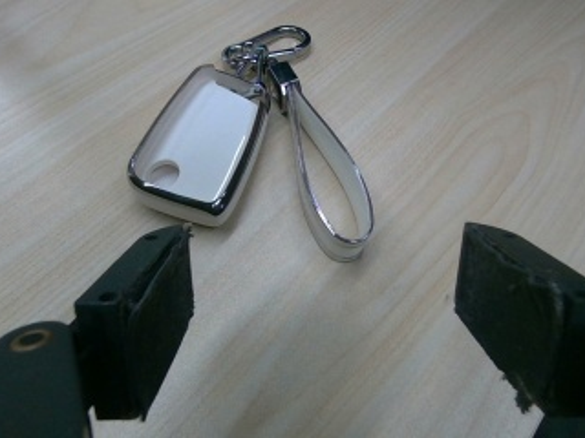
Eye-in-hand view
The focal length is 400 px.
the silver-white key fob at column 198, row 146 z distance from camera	15.0 centimetres
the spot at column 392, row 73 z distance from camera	19.1 centimetres
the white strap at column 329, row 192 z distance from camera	15.7 centimetres
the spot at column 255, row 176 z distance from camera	15.9 centimetres
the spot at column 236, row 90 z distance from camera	16.5 centimetres
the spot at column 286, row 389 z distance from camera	12.2 centimetres
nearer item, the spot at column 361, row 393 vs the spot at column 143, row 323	The spot at column 143, row 323
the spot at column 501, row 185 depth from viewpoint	16.2 centimetres
